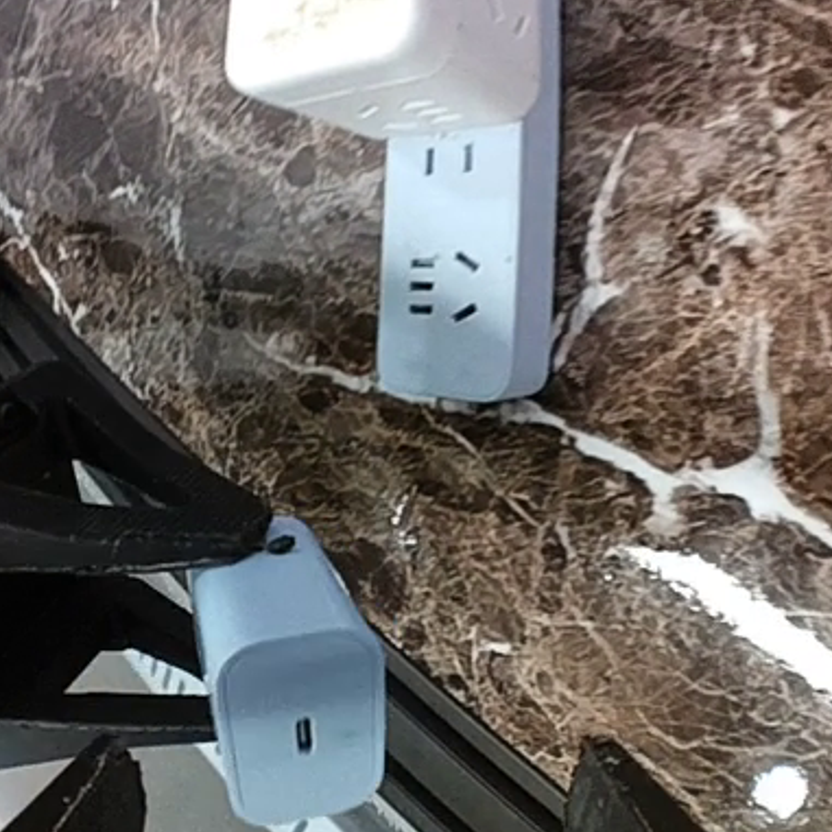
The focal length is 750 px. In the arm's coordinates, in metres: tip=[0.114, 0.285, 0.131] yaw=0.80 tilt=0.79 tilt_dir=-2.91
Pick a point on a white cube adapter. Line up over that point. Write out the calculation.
White cube adapter: pixel (291, 654)
Spot straight below the gripper: (657, 570)
Error right in the picture ≈ -0.016 m
Error up in the picture ≈ 0.014 m (measured parallel to the ground, though from here the point appears below the landing spot)
Picture right, in the arm's axes = (cos(yaw), sin(yaw)) = (cos(0.80), sin(0.80)) = (0.697, 0.717)
Picture up, in the arm's axes = (-sin(yaw), cos(yaw)) = (-0.717, 0.697)
Move = error right × picture right + error up × picture up = -0.016 × (0.697, 0.717) + 0.014 × (-0.717, 0.697) = (-0.021, -0.002) m
Goal = tip + move = (0.114, 0.285) + (-0.021, -0.002) = (0.093, 0.283) m
Distance to move = √((-0.021)² + (-0.002)²) = 0.021 m
Lined up before the move (within 0.02 m)? 0.021 ≥ 0.02, so no
